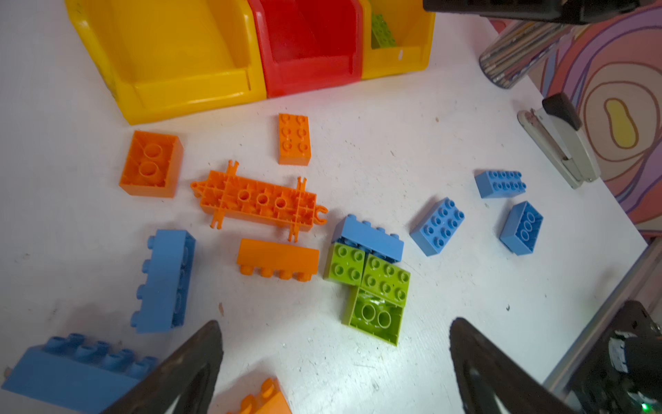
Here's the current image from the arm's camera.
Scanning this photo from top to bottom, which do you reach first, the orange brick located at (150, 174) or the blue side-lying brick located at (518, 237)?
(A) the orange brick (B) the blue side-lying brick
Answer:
A
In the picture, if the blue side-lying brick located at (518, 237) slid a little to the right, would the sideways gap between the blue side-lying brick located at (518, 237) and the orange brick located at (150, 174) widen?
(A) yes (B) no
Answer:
A
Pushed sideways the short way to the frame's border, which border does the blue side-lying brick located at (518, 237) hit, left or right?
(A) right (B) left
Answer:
A
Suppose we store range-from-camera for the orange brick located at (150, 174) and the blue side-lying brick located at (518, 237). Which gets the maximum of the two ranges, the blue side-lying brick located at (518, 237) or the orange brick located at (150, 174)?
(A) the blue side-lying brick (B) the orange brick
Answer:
A
